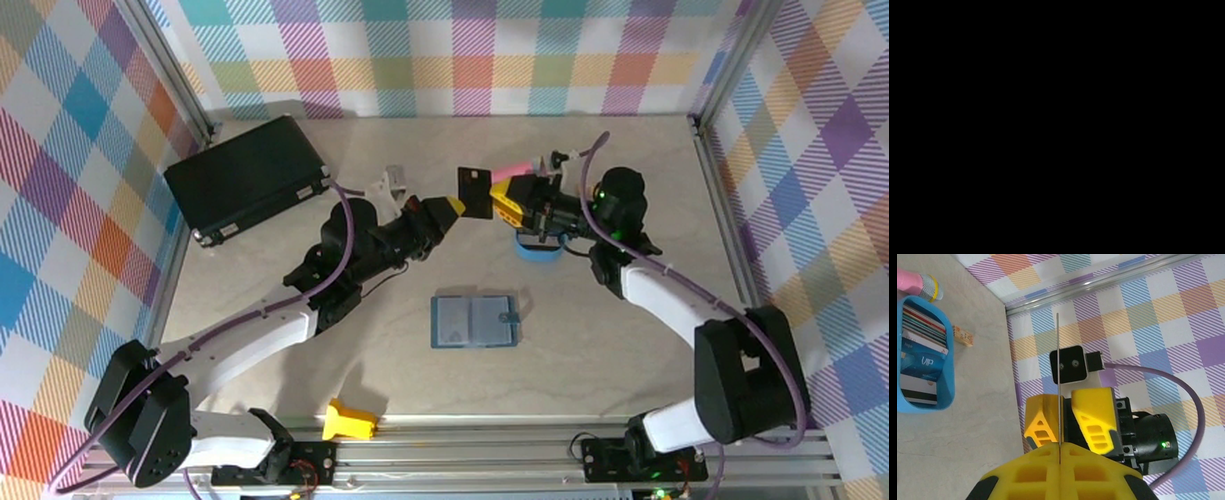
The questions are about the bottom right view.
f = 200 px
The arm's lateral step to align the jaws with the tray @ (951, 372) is 19.7 centimeters left.
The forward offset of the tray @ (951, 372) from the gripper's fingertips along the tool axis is 26.7 centimeters.
